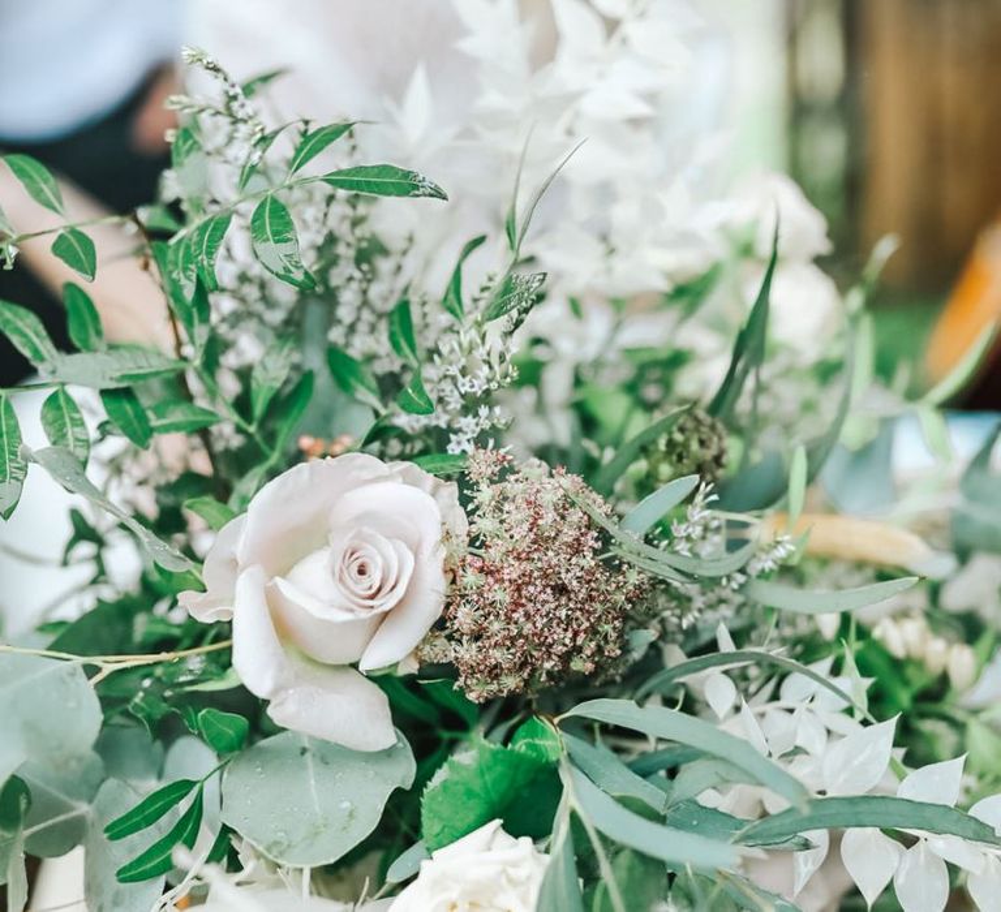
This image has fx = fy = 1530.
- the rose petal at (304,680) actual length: 5 centimeters
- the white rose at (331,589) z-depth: 42 centimeters
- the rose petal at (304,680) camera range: 42 centimeters
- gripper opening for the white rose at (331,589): 8 centimeters
